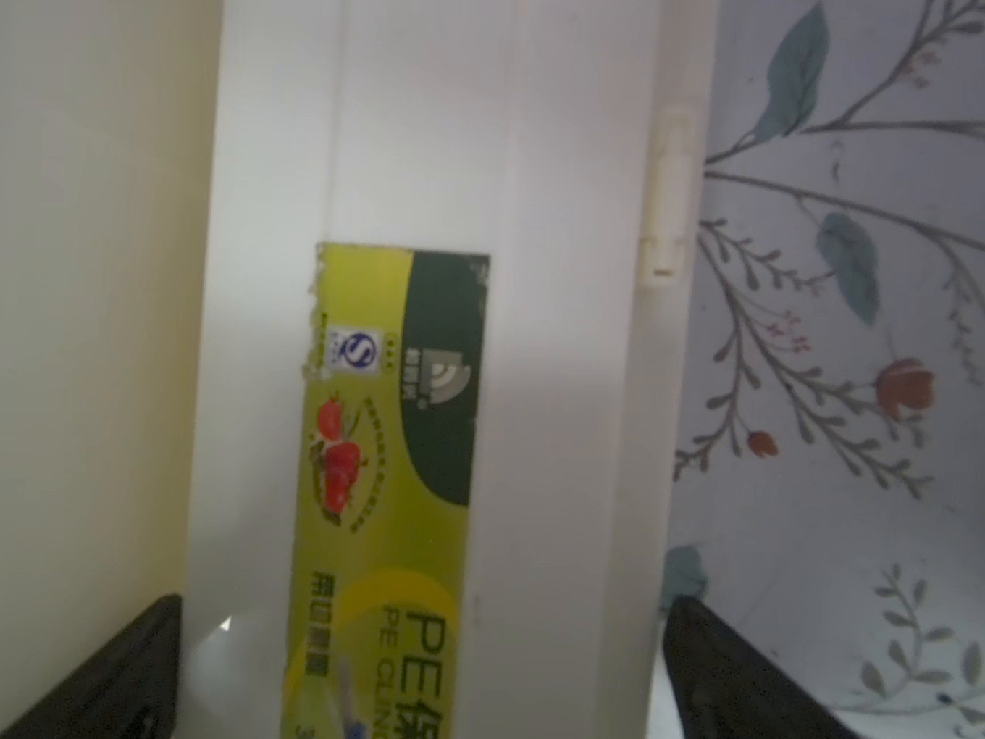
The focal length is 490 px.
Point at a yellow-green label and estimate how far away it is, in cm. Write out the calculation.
Position in the image: (398, 312)
Opposite edges: (297, 517), (466, 531)
Apparent size = √((466 − 297)² + (531 − 517)²) = 170 px
Real size ≈ 3.0 cm
Depth = focal length × real size ÷ apparent size = 490 × 3.0 ÷ 170 = 8.6 cm
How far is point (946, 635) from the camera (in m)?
0.103
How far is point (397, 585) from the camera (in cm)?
8.4
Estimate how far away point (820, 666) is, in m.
0.106
